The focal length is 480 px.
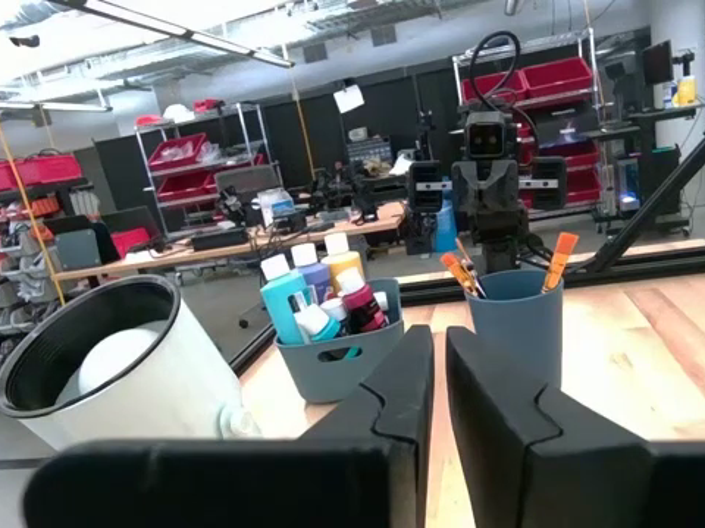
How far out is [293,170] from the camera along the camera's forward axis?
4969mm

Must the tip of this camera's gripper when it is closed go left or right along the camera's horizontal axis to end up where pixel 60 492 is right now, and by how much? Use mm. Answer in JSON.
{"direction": "left", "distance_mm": 42}

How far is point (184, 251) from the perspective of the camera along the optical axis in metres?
2.39

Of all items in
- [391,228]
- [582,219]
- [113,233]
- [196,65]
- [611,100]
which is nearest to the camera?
[391,228]

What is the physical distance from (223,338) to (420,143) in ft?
8.11

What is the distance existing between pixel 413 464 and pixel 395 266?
11.915ft

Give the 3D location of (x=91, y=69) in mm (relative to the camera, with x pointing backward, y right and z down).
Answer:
(-5085, -2643, -1985)

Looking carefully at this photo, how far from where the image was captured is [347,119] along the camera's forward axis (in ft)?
15.84

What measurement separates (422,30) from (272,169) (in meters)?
2.38

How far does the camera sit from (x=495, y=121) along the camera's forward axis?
56.6 centimetres

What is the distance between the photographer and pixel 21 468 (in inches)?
89.57

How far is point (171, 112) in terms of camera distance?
5.06 meters

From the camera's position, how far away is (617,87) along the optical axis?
374.6cm

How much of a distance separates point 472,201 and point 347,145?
4417 millimetres

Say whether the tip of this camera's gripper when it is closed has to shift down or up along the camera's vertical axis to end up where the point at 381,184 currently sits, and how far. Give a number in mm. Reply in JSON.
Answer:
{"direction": "up", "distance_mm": 404}

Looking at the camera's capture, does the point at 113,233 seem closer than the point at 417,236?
No

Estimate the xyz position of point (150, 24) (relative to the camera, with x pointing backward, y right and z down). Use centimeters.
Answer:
(-389.8, -158.4, -189.7)

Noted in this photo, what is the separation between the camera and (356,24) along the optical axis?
4.80 metres

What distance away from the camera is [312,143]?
4910 mm

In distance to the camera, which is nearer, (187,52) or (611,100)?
(611,100)

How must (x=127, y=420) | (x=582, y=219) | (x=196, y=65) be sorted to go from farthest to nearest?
(x=196, y=65) > (x=582, y=219) > (x=127, y=420)

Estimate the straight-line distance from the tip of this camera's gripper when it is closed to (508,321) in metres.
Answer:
0.29

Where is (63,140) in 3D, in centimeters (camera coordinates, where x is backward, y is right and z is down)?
(-528.3, -302.9, -130.9)

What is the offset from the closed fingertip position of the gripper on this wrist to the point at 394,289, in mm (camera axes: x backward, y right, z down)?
(-557, 40, 16)

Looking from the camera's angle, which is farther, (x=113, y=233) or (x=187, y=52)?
(x=187, y=52)

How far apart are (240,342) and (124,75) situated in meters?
3.47

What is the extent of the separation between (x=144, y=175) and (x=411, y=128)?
286.9 centimetres
